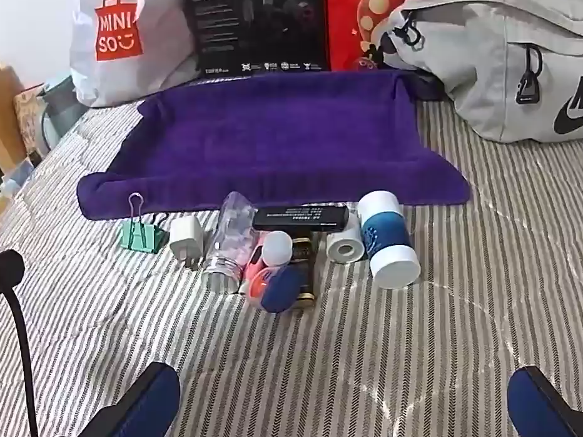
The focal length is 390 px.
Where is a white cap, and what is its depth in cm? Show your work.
Location: (397, 263)
Edge pixels: (371, 273), (418, 261)
Apparent span = √((418 − 371)² + (273 − 261)²) = 49 px
Physical span ≈ 3.5 cm
Depth = focal length × physical span ÷ apparent span = 390 × 3.5 ÷ 49 = 27.9 cm
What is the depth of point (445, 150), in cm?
40.4
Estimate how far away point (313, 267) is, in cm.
30.8
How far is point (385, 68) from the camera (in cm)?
48.9
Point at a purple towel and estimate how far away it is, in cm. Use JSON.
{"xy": [286, 139], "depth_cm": 41.6}
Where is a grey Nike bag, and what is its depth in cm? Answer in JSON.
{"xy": [529, 63], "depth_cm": 33.0}
